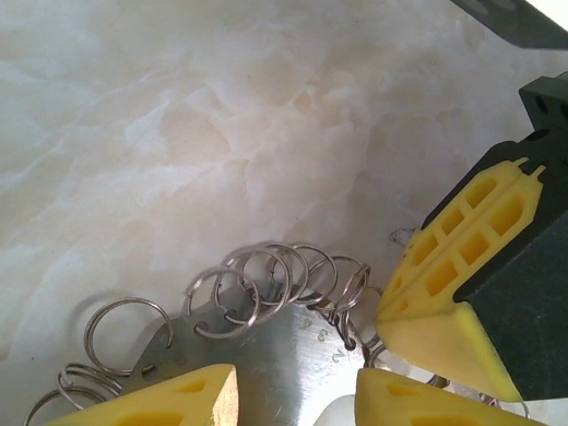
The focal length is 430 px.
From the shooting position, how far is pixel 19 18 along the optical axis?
0.495 feet

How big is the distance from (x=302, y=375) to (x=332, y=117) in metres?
0.102

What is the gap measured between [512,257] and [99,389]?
111 mm

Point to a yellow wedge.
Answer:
(389, 309)

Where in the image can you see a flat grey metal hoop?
(269, 347)

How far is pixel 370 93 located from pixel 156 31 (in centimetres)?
9.2

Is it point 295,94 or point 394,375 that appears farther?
point 295,94

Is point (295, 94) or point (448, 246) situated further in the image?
point (295, 94)

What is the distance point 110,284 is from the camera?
0.129 meters

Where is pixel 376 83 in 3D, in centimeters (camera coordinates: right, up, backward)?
(4.2, 5.8, -19.5)

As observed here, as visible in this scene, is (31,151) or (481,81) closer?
(31,151)

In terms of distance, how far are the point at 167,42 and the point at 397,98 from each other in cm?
10.1

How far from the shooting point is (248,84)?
172 millimetres

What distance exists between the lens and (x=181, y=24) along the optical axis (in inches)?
6.78

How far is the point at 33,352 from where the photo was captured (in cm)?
11.6

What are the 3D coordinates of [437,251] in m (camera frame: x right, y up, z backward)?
(0.044, -0.011, -0.123)

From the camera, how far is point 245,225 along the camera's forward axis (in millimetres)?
150

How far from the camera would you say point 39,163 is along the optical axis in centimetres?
13.5

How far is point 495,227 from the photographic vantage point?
10.8cm
